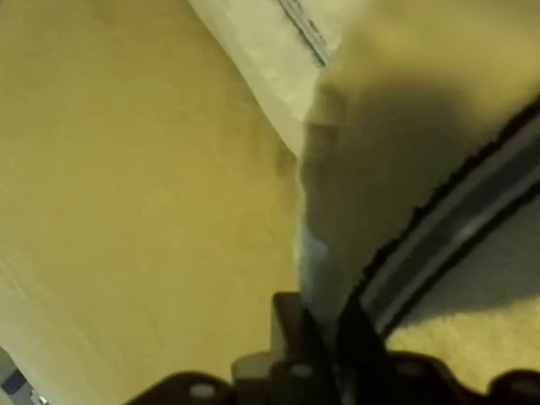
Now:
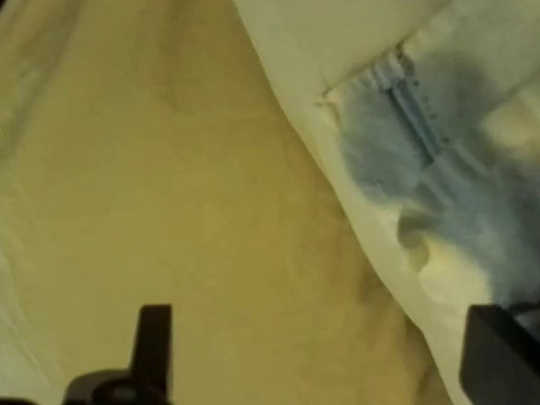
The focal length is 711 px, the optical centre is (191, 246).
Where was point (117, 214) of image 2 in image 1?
[68, 125]
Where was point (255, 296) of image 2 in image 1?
[191, 182]
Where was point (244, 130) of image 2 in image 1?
[167, 35]
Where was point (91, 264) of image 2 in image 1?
[50, 175]
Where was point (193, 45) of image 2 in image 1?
out of view
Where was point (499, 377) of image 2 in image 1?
on the gripper
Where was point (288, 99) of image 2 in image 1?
out of view
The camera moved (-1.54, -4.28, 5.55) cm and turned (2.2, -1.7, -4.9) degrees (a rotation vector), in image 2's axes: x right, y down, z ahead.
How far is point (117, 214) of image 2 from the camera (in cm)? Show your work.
Same point in image 1: (68, 125)
Lens distortion: small
With the camera's turn undone = (68, 125) rotated by (-2.2, 1.7, 4.9) degrees = (100, 144)
Disparity in y = 144 - 214 = -70 px
Pixels from centre = 144 - 246 = -102 px
Depth = (focal length × move down - pixels from centre × move ahead) / disparity = (711 × (-4.28) - (-102) × 5.55) / (-70) = (-3043.08 - (-566.1)) / (-70) = -2476.98 / (-70) = 35.4 cm
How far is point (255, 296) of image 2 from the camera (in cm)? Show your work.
Same point in image 1: (191, 182)
Lens distortion: small
With the camera's turn undone = (191, 182) rotated by (-2.2, 1.7, 4.9) degrees = (216, 211)
Disparity in y = 211 - 296 = -85 px
Pixels from centre = 211 - 246 = -35 px
Depth = (focal length × move down - pixels from centre × move ahead) / disparity = (711 × (-4.28) - (-35) × 5.55) / (-85) = (-3043.08 - (-194.25)) / (-85) = -2848.83 / (-85) = 33.5 cm
